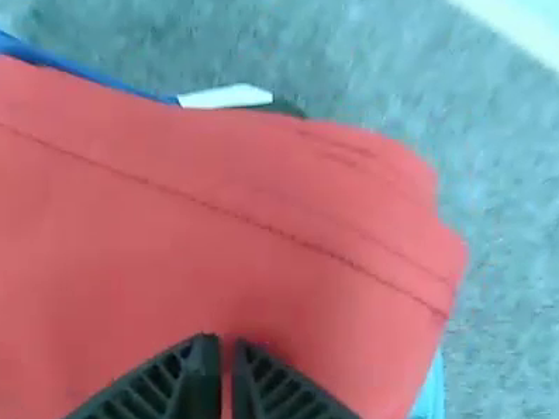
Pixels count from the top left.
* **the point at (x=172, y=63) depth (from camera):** 10 in
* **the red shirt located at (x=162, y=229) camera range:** 6 in
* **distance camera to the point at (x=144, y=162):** 6 in
